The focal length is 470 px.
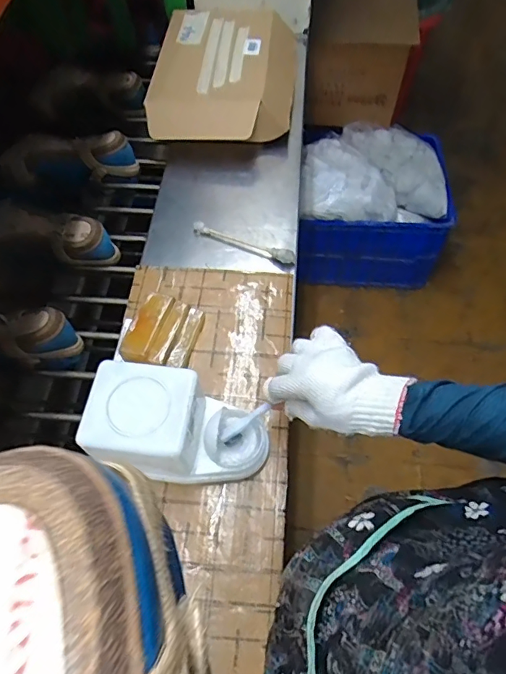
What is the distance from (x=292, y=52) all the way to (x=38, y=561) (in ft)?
3.495

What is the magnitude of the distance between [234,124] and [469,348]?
1137 millimetres

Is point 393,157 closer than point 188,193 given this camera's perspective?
No

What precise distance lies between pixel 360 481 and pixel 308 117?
1.122 meters

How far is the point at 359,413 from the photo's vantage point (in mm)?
452

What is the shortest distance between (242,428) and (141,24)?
97.9 centimetres

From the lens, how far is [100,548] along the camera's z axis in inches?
4.13

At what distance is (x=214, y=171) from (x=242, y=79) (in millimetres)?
165

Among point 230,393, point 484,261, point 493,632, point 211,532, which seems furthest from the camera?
point 484,261

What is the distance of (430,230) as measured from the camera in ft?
4.600

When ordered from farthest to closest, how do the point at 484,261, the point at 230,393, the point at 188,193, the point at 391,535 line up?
the point at 484,261, the point at 188,193, the point at 230,393, the point at 391,535

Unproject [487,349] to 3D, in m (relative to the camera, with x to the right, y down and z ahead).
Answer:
(0.764, 0.039, 1.530)

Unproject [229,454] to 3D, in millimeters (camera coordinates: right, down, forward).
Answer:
(-27, 133, 532)

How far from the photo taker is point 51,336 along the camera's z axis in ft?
2.087

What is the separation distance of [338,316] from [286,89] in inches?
33.42

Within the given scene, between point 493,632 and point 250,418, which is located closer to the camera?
point 493,632

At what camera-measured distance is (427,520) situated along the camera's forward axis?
0.380 metres

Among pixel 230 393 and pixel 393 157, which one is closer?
pixel 230 393

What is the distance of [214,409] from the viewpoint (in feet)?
1.813

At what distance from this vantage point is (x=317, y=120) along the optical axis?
1490 mm

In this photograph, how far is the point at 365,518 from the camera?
0.396 meters

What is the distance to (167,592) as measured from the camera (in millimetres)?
131

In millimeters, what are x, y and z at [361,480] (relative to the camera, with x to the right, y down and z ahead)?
(304, 402, 1311)
